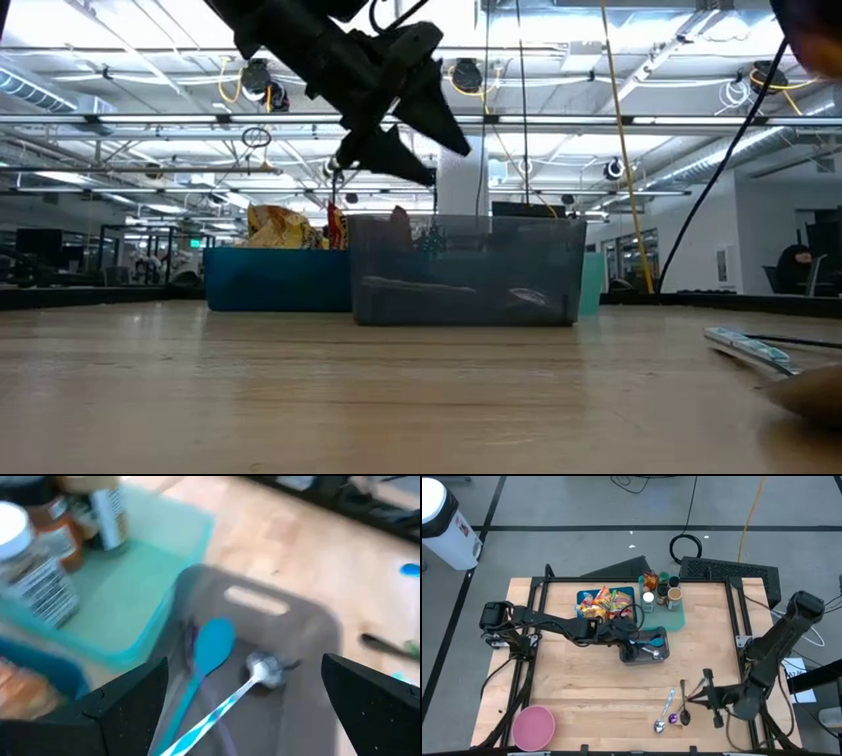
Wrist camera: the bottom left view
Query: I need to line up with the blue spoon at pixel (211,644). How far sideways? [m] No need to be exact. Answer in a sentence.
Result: The sideways correction needed to align the end effector with the blue spoon at pixel (211,644) is 0.02 m left.
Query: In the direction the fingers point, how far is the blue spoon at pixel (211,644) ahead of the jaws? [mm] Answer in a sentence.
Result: The gripper's remaining advance to be level with the blue spoon at pixel (211,644) is 130 mm.
